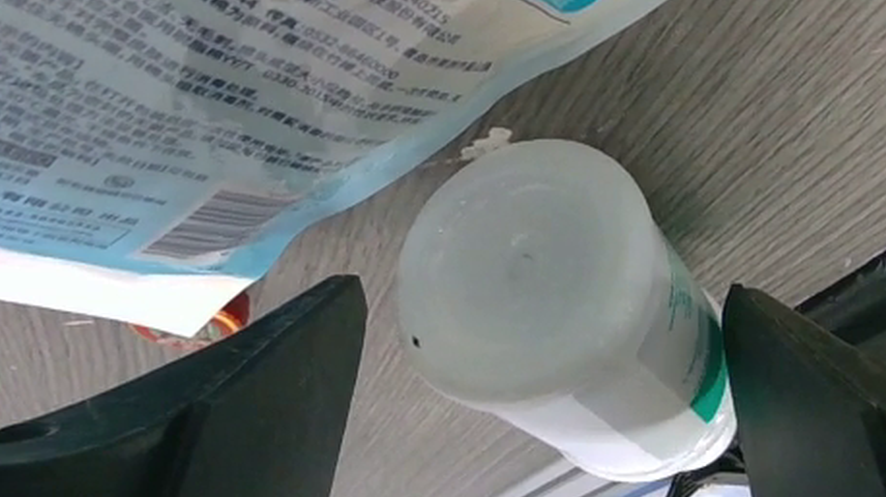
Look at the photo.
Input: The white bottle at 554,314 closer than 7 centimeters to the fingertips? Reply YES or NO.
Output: YES.
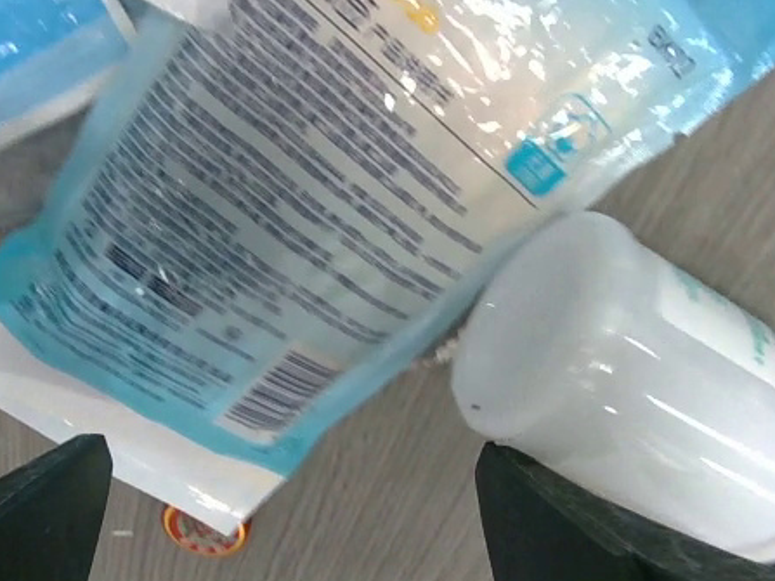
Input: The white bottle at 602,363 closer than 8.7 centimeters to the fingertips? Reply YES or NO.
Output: YES.
